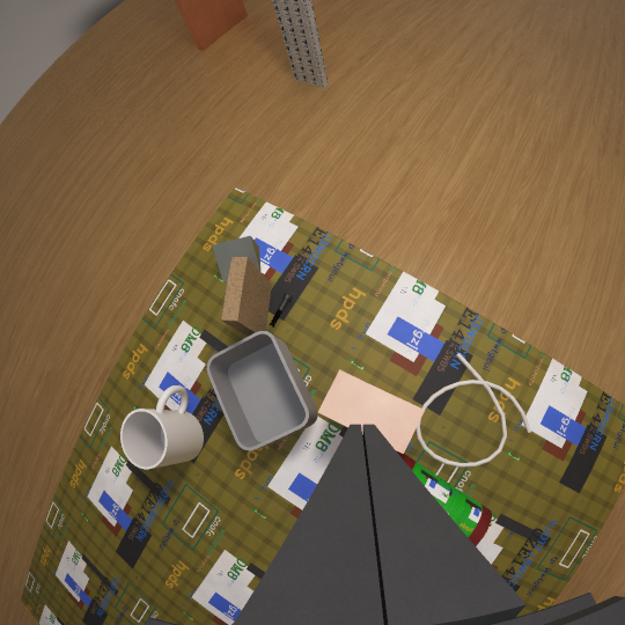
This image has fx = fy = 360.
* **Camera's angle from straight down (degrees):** 19
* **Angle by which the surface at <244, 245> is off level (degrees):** 40
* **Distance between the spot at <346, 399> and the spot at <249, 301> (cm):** 16.0
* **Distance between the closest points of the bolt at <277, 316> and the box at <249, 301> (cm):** 0.5
